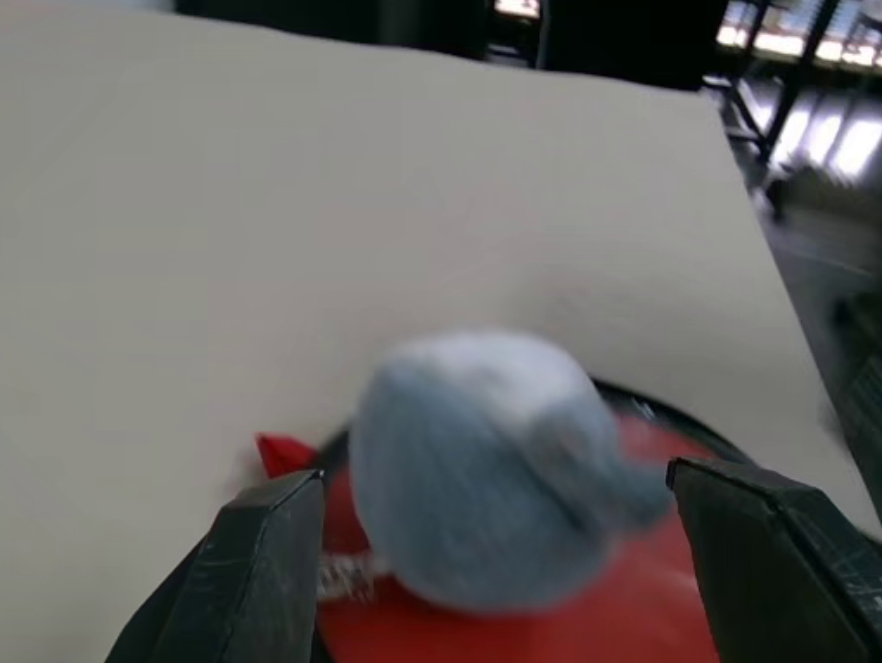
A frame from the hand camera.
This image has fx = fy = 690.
open gripper how much for the fluffy blue-grey pompom, in centimetres? A rough figure will do. -> 6 cm
The fluffy blue-grey pompom — depth, in centimetres? A rough figure will do. -> 14 cm
